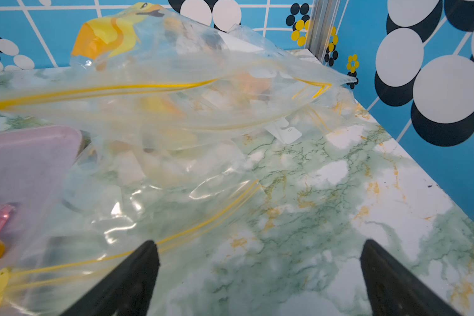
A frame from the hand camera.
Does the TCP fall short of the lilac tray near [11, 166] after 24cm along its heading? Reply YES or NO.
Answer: NO
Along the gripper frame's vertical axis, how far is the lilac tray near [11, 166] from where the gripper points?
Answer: down: 3.0cm
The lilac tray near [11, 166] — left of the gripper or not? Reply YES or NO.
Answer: YES
